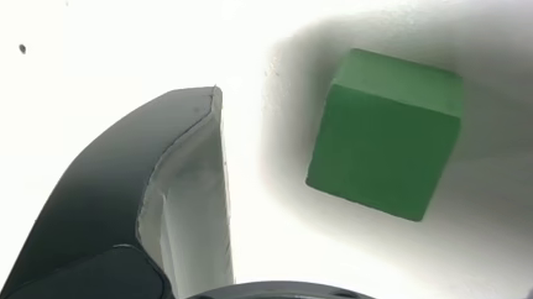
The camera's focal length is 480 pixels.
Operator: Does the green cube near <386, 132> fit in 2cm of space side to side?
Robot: Nope.
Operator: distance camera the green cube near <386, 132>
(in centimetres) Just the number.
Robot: 14.8
